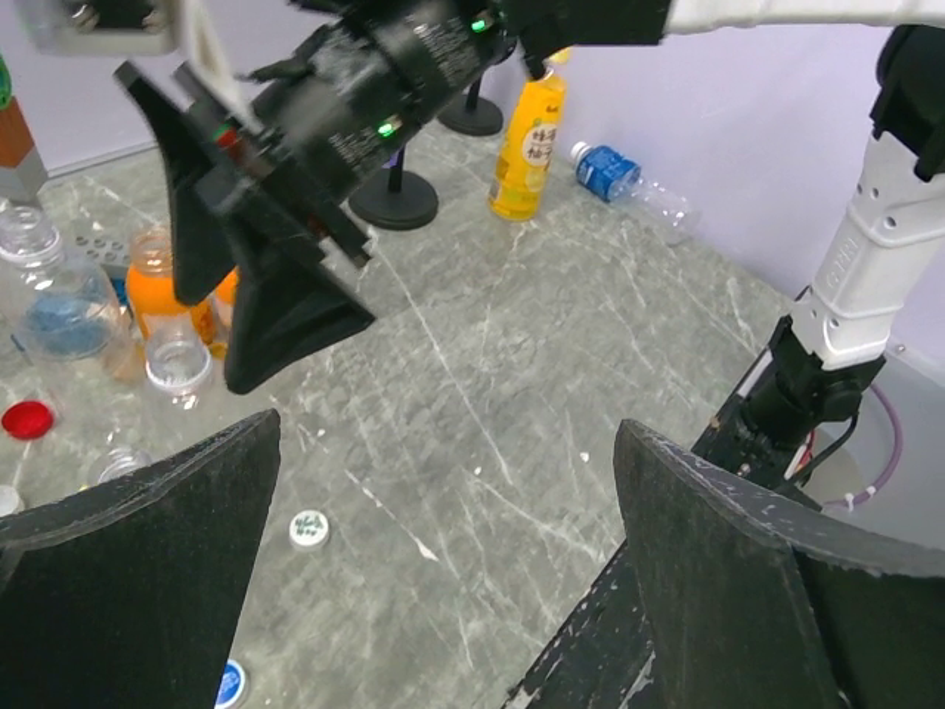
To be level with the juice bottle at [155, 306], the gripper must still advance 25.5 cm.
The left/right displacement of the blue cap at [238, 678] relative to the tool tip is 14.6 cm left.
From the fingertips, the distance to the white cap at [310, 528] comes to 33.7 cm.
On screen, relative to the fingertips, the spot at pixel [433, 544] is lower.
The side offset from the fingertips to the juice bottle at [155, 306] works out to 26.1 cm left.
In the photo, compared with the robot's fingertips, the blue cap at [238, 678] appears lower.
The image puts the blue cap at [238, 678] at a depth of 37.6 cm.
